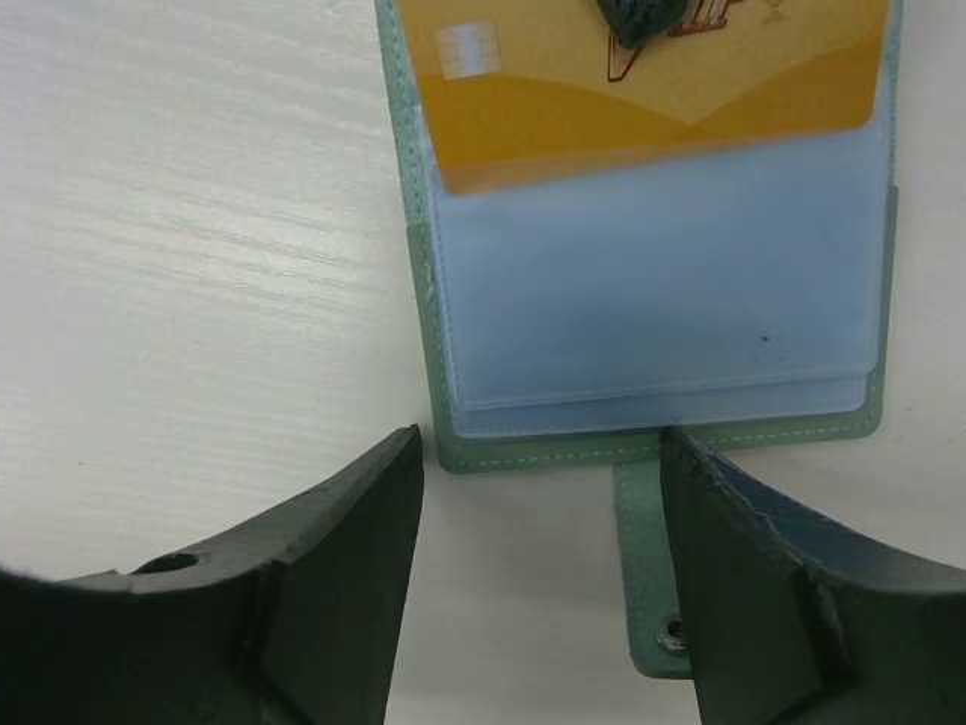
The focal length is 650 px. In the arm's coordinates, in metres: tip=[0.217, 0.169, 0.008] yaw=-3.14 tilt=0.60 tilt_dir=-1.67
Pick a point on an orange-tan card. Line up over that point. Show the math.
Orange-tan card: pixel (551, 104)
Going straight down, the gripper lands at: (539, 438)
Offset right in the picture ≈ 0.002 m
Offset up in the picture ≈ 0.071 m
Picture right, in the arm's axes = (cos(yaw), sin(yaw)) = (cos(-3.14), sin(-3.14)) = (-1.000, -0.002)
Picture up, in the arm's axes = (-sin(yaw), cos(yaw)) = (0.002, -1.000)
Move = offset right × picture right + offset up × picture up = 0.002 × (-1.000, -0.002) + 0.071 × (0.002, -1.000) = (-0.002, -0.071) m
Goal = tip + move = (0.217, 0.169) + (-0.002, -0.071) = (0.215, 0.098) m
Distance to move = √((-0.002)² + (-0.071)²) = 0.071 m
Already lined up (within 0.02 m)? 0.071 ≥ 0.02, so no
